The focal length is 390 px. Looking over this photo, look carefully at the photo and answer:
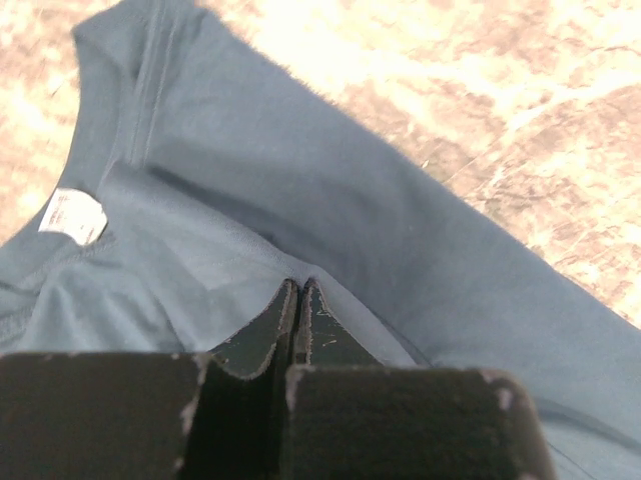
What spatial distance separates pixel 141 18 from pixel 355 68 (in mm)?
108

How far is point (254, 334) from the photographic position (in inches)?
3.61

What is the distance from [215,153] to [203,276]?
0.220 feet

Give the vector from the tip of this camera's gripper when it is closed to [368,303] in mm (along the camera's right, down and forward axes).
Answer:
(35, 18, 83)

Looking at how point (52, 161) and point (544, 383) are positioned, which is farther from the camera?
point (544, 383)

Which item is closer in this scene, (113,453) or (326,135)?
(113,453)

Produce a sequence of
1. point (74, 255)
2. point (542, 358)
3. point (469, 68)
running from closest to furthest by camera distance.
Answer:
point (469, 68) < point (74, 255) < point (542, 358)

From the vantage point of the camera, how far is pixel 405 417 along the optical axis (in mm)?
31

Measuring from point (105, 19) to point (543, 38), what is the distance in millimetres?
218

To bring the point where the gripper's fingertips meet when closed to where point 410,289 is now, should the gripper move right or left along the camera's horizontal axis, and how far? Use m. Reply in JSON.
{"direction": "right", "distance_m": 0.059}

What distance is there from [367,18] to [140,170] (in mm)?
141

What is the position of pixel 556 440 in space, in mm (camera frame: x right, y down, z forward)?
(154, 129, 251)

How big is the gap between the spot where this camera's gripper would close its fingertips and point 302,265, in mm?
63

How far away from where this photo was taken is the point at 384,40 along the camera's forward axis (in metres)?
0.195

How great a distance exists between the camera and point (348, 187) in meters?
0.214

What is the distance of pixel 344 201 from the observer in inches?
8.52

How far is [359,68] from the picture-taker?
19.9 cm

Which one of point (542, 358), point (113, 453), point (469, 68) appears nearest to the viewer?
point (113, 453)

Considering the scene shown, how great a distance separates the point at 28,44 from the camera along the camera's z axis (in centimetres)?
19.3

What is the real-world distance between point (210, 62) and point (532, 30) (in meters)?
0.163

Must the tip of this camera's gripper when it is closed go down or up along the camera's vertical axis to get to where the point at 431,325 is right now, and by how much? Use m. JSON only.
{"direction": "down", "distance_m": 0.033}

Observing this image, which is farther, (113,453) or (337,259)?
(337,259)

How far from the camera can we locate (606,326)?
23.7 cm

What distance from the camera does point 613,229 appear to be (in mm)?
223

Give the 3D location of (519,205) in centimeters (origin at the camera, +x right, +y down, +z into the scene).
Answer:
(11.2, -2.1, 21.8)

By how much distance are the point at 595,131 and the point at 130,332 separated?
0.908 ft

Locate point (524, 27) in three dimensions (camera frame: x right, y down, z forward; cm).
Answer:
(10.3, -10.8, 19.4)
